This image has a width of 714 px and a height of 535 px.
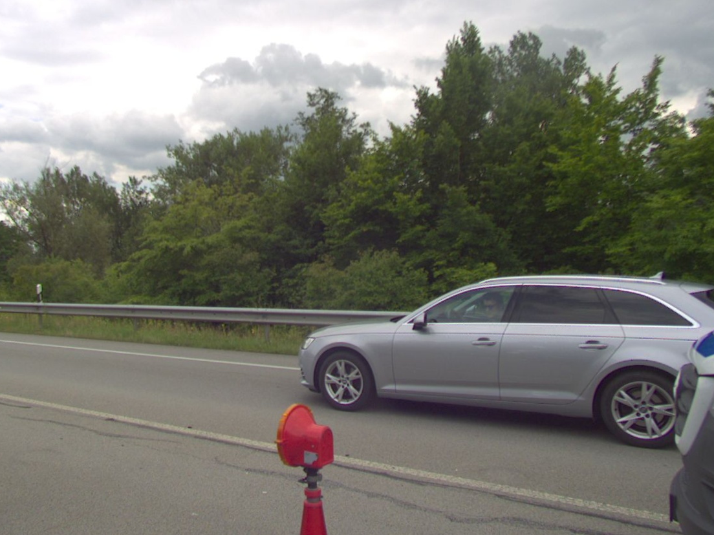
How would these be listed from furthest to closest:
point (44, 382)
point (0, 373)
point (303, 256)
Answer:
point (303, 256), point (0, 373), point (44, 382)

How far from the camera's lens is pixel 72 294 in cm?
2312

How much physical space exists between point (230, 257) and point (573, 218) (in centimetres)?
933

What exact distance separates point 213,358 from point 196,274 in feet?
28.9

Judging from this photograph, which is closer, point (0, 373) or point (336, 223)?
point (0, 373)

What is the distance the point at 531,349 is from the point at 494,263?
12402mm

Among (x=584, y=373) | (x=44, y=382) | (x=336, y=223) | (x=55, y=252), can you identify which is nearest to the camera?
(x=584, y=373)

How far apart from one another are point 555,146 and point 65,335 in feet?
41.6

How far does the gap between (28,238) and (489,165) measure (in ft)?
136

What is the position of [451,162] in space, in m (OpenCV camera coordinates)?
(2.61, -2.88, 18.79)

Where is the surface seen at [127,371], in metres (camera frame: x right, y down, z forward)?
(-3.61, 1.60, 9.78)

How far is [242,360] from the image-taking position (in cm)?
1112

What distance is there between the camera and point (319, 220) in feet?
67.4

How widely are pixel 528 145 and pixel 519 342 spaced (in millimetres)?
11625

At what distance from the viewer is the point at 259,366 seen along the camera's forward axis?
10.4 metres

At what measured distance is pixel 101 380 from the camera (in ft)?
29.4

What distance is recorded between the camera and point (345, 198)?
19.5m

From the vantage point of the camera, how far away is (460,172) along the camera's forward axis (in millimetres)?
19080

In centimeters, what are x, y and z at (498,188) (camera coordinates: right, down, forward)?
(369, -203, 1793)

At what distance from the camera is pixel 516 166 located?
1736 cm

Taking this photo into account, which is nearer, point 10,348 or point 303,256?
point 10,348

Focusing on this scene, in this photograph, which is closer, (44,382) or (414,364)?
(414,364)

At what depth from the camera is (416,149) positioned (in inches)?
714
